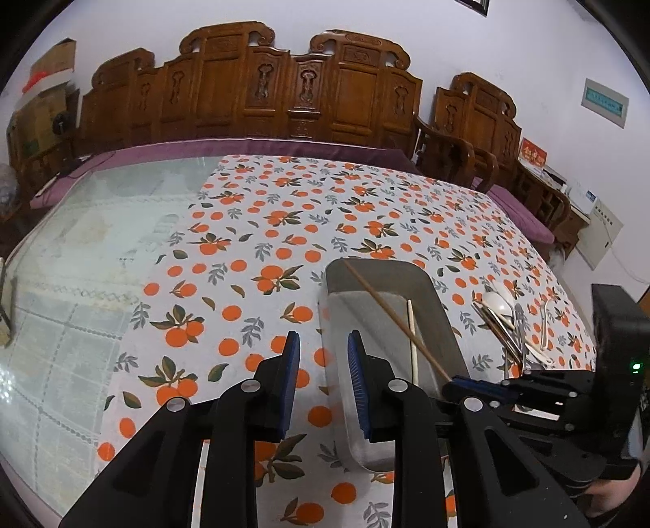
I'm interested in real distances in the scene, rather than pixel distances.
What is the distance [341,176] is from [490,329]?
450mm

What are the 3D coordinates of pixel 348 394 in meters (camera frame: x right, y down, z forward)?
(0.022, 0.110, 0.215)

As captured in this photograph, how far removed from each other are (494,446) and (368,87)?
4.527 ft

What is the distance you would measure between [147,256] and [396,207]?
0.459 metres

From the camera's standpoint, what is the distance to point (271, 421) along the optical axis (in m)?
0.069

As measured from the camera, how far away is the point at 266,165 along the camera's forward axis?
1.784 feet

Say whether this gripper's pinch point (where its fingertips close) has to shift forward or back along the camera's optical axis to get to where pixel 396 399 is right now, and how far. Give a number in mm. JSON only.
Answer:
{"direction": "back", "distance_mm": 57}

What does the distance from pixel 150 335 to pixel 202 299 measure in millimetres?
77

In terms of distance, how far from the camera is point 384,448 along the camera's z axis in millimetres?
180

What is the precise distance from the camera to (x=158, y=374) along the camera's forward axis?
19.1 cm

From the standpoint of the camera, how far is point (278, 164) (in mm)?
554

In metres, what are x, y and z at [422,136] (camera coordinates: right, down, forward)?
(0.481, -0.686, 1.021)

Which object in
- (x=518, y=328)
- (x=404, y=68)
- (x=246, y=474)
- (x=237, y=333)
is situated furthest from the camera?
(x=404, y=68)

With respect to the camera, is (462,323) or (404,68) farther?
(404,68)

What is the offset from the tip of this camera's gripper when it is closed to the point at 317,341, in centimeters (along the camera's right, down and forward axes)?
(-0.7, 3.3, 12.1)

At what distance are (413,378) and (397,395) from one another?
0.187 meters

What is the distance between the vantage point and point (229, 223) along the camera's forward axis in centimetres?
36.6

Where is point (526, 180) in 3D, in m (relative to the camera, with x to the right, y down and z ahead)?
(1.263, -0.597, 1.093)

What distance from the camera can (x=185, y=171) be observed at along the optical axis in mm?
489

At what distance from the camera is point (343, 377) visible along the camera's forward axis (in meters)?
0.226

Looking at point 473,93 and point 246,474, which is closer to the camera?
point 246,474

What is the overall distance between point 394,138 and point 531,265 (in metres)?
0.987

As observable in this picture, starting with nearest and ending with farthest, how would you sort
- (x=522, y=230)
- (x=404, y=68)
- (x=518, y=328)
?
(x=518, y=328) → (x=522, y=230) → (x=404, y=68)

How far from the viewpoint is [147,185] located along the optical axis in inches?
17.36

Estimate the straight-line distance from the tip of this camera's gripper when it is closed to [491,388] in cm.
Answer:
13.8

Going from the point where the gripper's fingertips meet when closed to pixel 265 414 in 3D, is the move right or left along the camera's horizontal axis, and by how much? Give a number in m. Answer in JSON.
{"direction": "left", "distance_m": 0.019}

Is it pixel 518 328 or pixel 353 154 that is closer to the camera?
pixel 518 328
